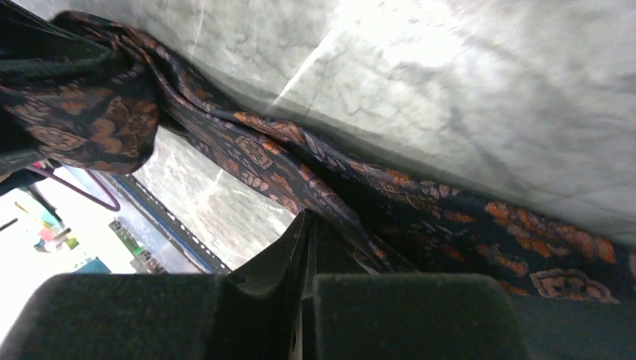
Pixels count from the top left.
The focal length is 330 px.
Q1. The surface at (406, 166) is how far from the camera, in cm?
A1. about 9.9 cm

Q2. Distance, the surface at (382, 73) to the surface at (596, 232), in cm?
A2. about 6.3 cm

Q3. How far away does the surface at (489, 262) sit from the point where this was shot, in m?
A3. about 0.094 m

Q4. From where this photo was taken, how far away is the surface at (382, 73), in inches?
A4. about 3.3 in

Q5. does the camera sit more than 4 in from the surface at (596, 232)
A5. no

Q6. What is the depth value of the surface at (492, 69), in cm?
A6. about 6.7 cm

